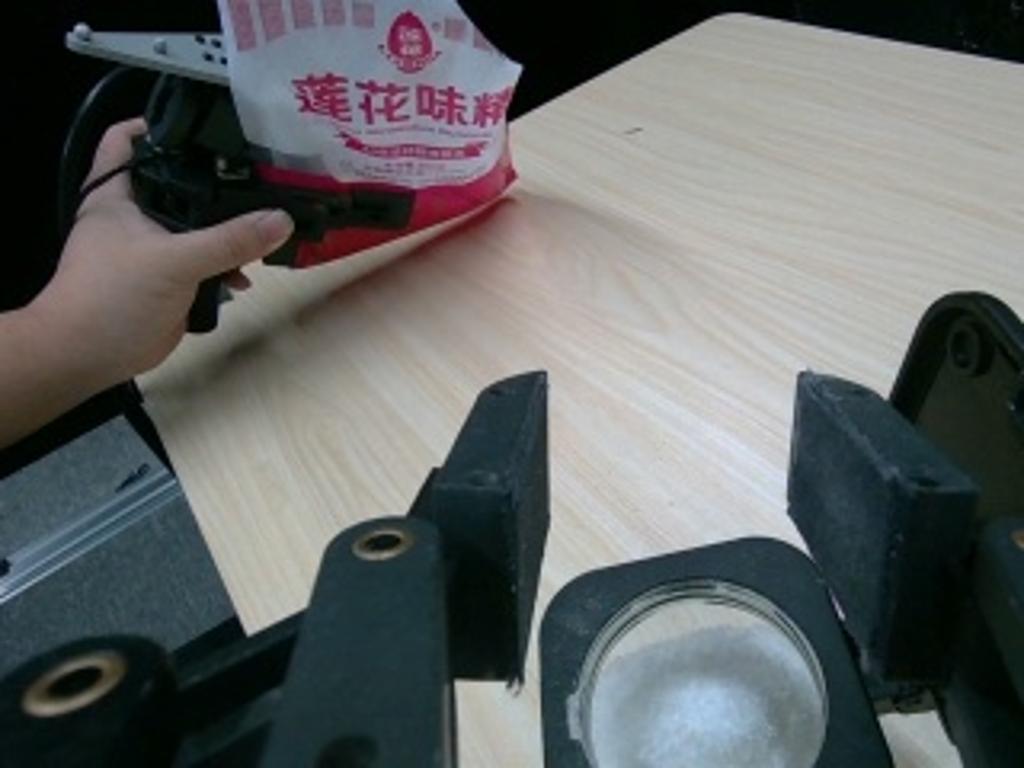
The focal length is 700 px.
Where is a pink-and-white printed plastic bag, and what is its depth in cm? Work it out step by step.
Position in the image: (372, 81)
Edges: (248, 135), (511, 96)
Size in pixels = √((511 − 248)² + (135 − 96)²) = 266 px
Actual size ≈ 13.6 cm
Distance from the camera = focal length × actual size ÷ size in pixels = 700 × 13.6 ÷ 266 = 35.8 cm
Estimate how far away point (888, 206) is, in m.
0.408
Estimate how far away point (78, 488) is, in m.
1.318
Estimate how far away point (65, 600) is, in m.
1.129
